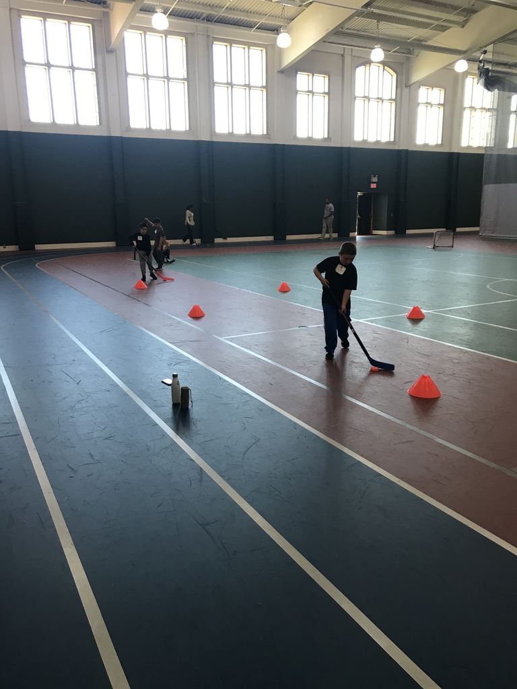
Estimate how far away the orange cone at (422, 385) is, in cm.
598.8
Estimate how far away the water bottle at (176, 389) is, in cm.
581.6
